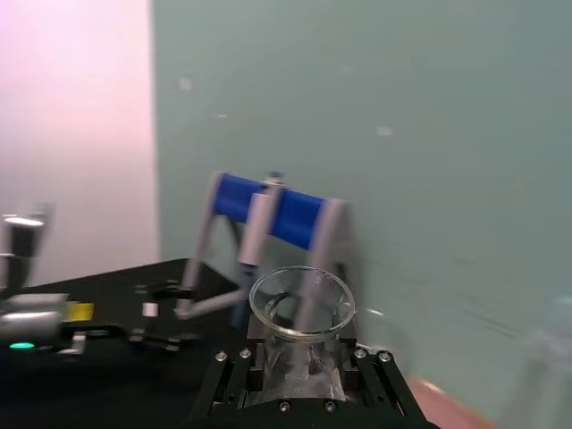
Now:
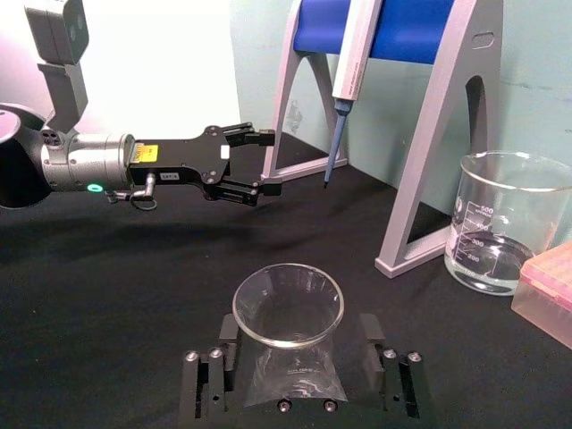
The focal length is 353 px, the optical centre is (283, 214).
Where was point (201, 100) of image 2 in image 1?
[122, 224]
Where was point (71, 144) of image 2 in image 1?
[7, 308]
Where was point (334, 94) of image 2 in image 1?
[243, 259]
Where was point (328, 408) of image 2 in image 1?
on the gripper
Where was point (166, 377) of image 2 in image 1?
out of view
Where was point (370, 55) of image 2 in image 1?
[271, 233]
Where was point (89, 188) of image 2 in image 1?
[19, 346]
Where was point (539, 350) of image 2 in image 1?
out of view
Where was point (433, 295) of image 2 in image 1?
out of view
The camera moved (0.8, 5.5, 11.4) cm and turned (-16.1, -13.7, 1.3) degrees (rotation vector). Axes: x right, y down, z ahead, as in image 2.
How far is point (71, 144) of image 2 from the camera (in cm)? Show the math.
Same point in image 1: (7, 308)
Lens distortion: small
Corrected for the turn = (7, 308) rotated by (16.1, 13.7, -1.3) degrees = (130, 205)
Shift in y = 205 - 144 = 61 px
Pixels from centre = 205 - 214 = -9 px
Depth = (focal length × move down - pixels from centre × move ahead) / shift = (353 × 5.5 - (-9) × 11.4) / 61 = (1941.5 - (-102.6)) / 61 = 2044.1 / 61 = 33.5 cm
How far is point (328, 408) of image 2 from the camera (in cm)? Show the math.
Same point in image 1: it moves with the camera, so can't triangulate
Depth by eye ≈ 10.3 cm
